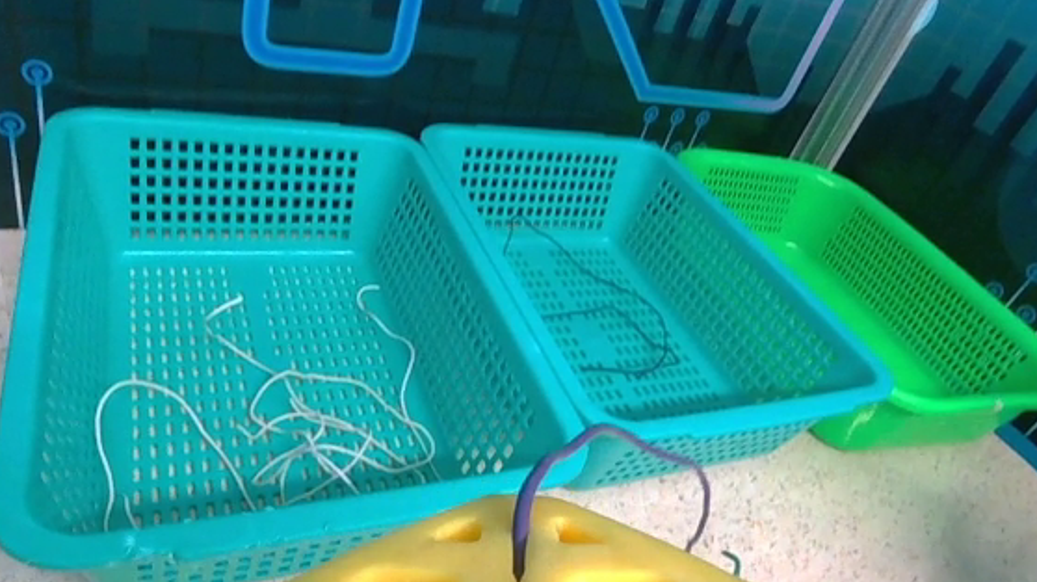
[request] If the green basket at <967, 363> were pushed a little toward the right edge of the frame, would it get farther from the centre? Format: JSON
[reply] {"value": "yes"}
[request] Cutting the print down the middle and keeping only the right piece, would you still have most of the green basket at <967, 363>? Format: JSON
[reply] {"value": "yes"}
